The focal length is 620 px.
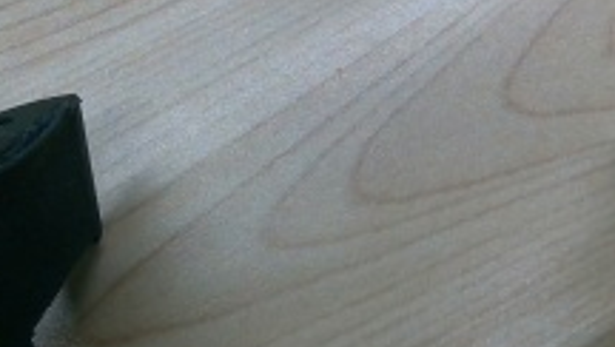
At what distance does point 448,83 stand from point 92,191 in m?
0.06

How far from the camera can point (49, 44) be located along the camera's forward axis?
11.4cm

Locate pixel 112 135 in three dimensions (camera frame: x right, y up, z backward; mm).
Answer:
(-33, 7, -108)

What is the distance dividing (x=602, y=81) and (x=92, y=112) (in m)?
0.09

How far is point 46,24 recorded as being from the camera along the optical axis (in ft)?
0.38

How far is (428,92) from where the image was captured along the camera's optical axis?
107 millimetres

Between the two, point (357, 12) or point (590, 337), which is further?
point (357, 12)

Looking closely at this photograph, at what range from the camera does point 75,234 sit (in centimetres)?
8.4

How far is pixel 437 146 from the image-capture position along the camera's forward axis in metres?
0.10

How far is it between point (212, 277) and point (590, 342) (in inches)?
2.32

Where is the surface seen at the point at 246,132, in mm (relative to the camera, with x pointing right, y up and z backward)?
(-10, 7, -107)

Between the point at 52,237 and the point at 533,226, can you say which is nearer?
the point at 52,237

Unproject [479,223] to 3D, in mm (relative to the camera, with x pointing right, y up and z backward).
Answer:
(28, -8, -99)

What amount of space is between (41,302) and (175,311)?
0.080 feet

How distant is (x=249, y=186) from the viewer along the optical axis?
10.3cm

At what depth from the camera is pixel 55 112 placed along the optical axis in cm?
8.0

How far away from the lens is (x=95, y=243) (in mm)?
101

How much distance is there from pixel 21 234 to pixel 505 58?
0.08 meters

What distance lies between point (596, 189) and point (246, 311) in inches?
2.37

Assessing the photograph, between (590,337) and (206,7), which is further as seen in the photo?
(206,7)

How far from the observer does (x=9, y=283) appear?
0.232 feet
